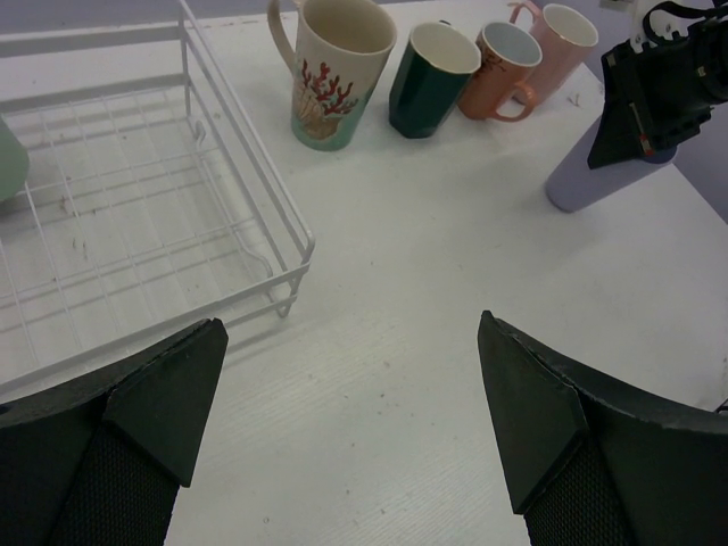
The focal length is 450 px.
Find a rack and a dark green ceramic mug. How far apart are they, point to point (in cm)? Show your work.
Rack: at (155, 221), depth ≈ 41.3 cm
Dark green ceramic mug: at (440, 59), depth ≈ 49.2 cm
Difference in the image plane ≈ 33.9 cm
Depth difference = 49.2 - 41.3 = 7.9 cm
Total distance = √(difference in the image plane² + depth difference²) = √(33.9² + 7.9²) = 34.8 cm
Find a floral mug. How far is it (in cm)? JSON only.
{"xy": [347, 36], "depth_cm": 45.0}
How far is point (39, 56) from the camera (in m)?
0.46
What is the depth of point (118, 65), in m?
0.48
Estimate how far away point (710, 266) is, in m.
0.60
